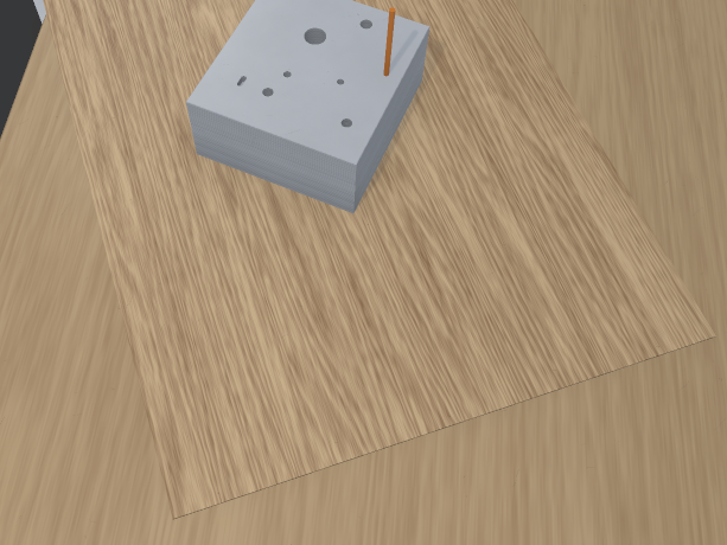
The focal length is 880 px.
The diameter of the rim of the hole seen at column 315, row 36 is 0.7 inches.
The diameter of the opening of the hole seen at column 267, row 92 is 0.3 inches.
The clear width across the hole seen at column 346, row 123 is 0.3 inches.
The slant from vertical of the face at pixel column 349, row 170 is 0°.
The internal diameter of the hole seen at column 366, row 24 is 0.4 inches.
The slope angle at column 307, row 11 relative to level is 0°.
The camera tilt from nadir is 29°.
